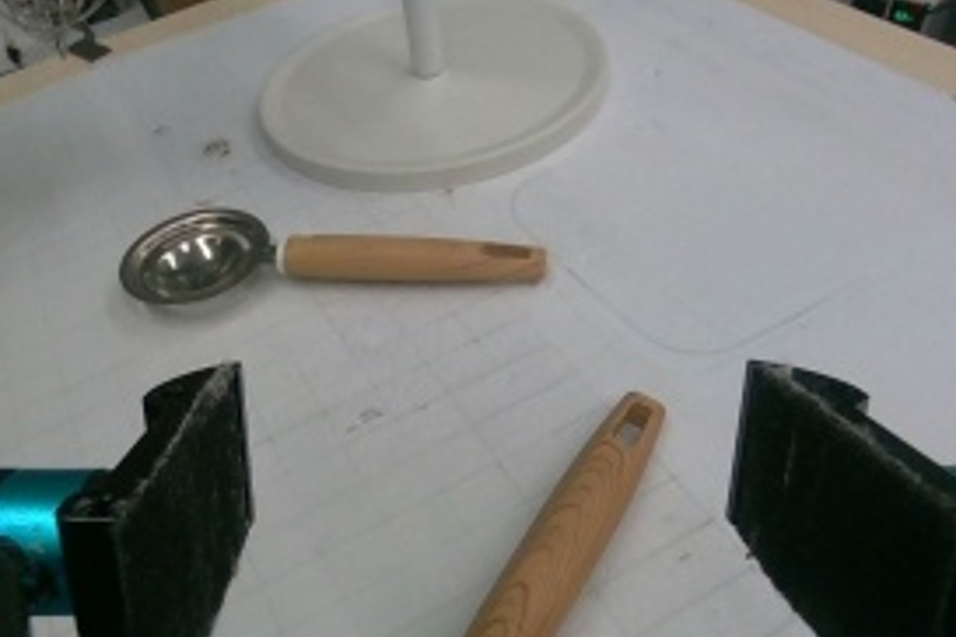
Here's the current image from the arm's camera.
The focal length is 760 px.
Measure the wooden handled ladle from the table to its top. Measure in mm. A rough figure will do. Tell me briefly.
The wooden handled ladle stands 20 millimeters high.
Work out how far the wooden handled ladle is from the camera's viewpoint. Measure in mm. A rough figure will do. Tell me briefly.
From the viewpoint of this photo, the wooden handled ladle is 377 millimeters away.
